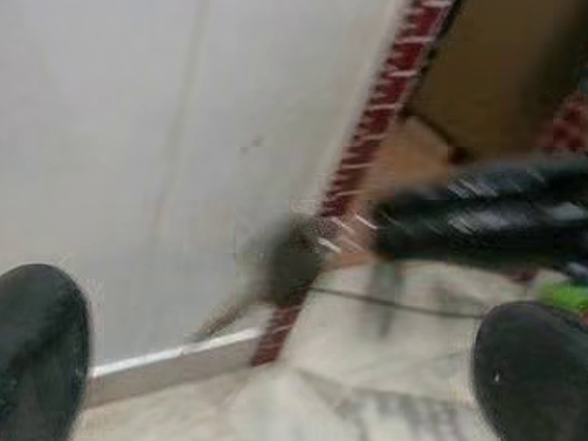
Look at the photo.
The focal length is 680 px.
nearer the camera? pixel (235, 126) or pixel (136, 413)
Pixel (235, 126)
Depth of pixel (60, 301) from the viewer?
3.6in
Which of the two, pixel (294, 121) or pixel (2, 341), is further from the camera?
Pixel (294, 121)
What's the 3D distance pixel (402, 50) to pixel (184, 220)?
15.3in
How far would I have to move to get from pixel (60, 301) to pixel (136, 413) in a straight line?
41.8in
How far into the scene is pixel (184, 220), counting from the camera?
37.4in
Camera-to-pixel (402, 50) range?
38.2in
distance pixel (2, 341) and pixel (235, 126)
33.3in
